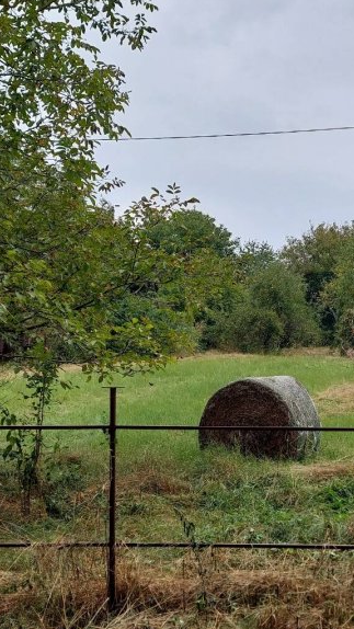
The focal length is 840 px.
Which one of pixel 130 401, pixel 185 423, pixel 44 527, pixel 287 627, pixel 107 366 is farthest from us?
pixel 130 401

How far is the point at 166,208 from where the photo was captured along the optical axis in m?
9.65

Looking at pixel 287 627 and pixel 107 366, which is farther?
pixel 107 366

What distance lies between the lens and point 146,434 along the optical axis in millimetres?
13213

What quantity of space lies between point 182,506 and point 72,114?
14.6ft

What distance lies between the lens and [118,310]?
9474 mm

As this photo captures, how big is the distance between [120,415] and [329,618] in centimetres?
1055

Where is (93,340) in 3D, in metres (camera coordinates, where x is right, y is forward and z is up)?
(-0.81, 8.26, -0.26)

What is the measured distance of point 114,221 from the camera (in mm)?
9560

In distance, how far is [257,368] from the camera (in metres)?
27.0

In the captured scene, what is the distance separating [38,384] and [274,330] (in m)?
33.0

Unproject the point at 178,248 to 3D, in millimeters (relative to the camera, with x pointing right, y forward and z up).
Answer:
(20, 10190, 789)

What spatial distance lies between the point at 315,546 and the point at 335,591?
0.31 meters

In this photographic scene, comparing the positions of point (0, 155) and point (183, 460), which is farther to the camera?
point (183, 460)

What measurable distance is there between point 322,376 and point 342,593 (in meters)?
19.0

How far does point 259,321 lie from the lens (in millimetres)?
41933

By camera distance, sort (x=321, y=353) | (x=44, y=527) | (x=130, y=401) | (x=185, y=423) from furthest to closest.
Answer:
(x=321, y=353)
(x=130, y=401)
(x=185, y=423)
(x=44, y=527)

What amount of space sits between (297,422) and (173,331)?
8.32ft

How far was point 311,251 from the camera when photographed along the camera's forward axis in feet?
208

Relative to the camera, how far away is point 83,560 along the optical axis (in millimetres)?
5471

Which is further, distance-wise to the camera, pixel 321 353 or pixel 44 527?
pixel 321 353

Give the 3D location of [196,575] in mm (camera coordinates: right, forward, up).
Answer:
(128, 5457, -1735)

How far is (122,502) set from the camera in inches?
328
